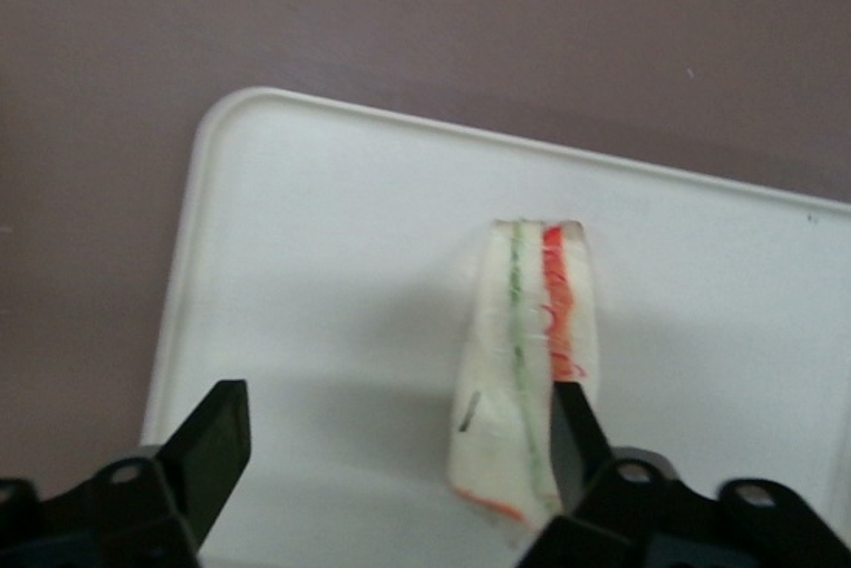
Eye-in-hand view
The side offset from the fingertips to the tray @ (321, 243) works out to 2.1 in left.
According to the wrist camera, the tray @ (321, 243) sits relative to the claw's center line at 0.3 in up.
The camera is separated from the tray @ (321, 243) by 12.2 in.
